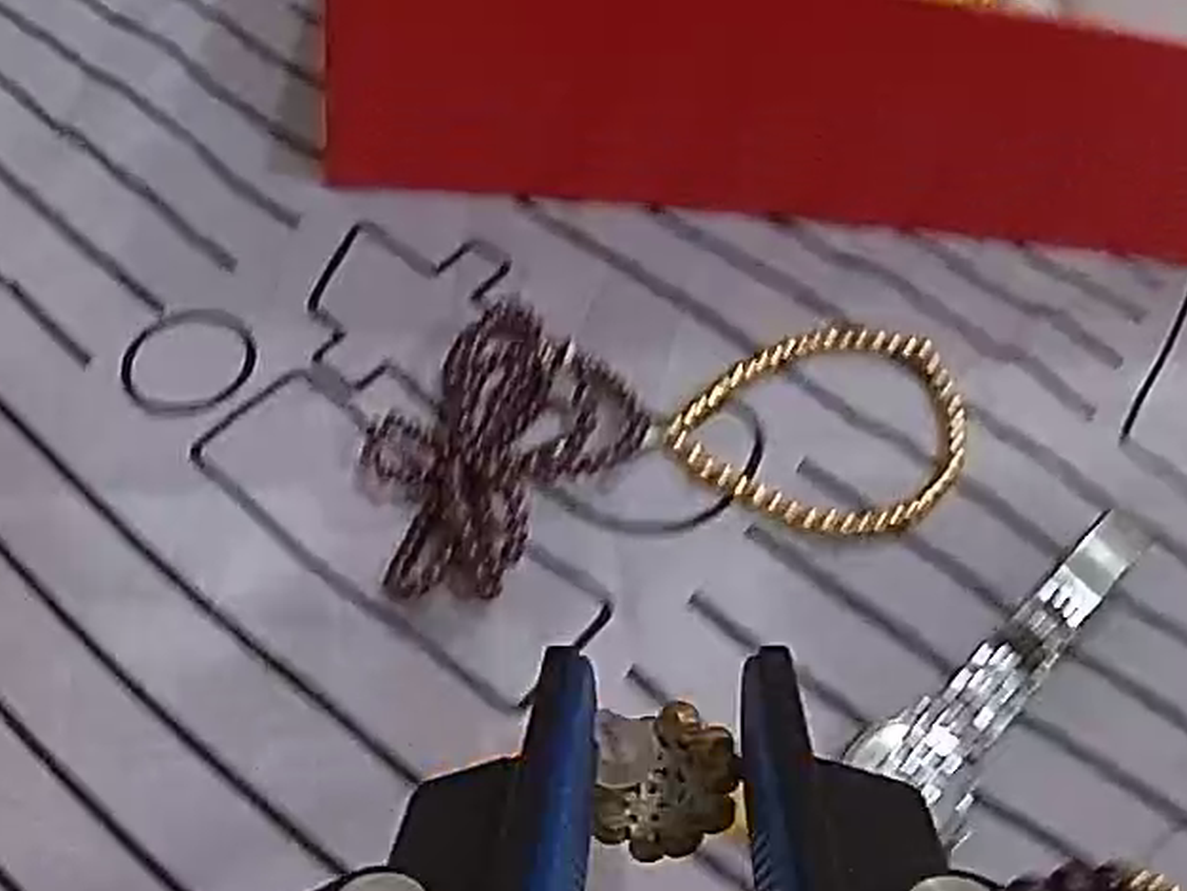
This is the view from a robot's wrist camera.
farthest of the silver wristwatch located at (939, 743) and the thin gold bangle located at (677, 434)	the thin gold bangle
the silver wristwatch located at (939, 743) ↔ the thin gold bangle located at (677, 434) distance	8cm
